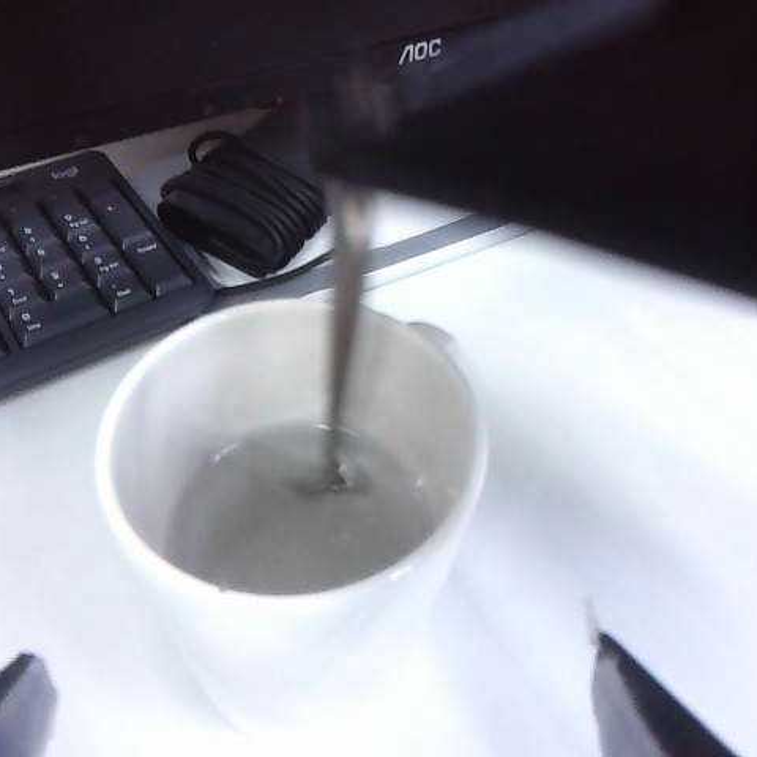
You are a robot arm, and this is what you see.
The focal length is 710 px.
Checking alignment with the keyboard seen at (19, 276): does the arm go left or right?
left
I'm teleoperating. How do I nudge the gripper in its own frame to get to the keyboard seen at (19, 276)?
left: 0.153 m, down: 0.034 m and forward: 0.231 m
